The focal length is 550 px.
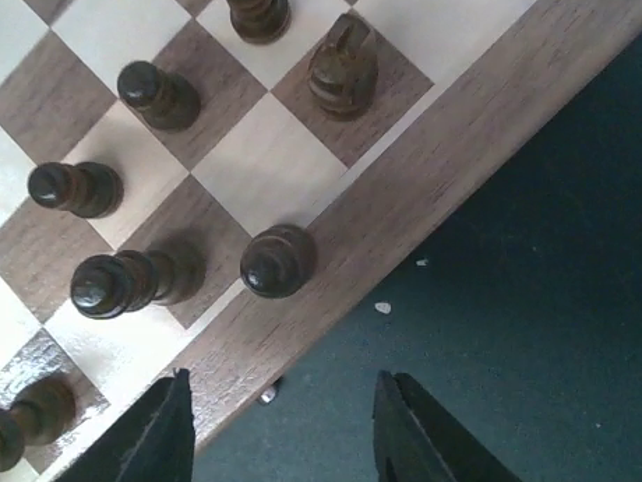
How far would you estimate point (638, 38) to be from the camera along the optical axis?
16.0 cm

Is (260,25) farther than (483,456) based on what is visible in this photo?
Yes

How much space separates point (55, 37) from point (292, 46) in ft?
0.226

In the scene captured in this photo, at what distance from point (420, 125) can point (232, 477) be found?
120 millimetres

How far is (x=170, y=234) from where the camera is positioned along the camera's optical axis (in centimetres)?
14.6

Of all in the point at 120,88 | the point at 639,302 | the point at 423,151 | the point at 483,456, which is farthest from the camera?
the point at 639,302

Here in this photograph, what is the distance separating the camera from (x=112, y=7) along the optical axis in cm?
14.5

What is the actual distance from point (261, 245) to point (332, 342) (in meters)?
0.070

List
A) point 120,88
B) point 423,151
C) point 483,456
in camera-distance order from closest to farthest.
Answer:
point 483,456 → point 120,88 → point 423,151

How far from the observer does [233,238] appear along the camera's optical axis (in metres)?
0.145

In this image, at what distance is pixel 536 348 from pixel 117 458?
133 mm

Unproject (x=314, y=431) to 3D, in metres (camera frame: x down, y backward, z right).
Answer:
(0.058, -0.170, -0.002)

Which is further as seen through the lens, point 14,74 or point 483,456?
point 14,74

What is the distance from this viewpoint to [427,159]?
0.141 metres

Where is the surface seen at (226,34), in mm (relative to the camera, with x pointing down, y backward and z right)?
(-56, -144, -26)

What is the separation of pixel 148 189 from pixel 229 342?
0.047 m

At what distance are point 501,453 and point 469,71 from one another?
0.108 meters

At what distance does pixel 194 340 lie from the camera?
0.482ft

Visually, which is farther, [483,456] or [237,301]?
[237,301]

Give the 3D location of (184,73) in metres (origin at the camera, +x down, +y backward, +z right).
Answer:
(-0.046, -0.145, -0.037)

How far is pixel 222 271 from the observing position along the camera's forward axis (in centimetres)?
14.6

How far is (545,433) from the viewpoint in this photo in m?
0.165

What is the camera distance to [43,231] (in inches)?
5.86
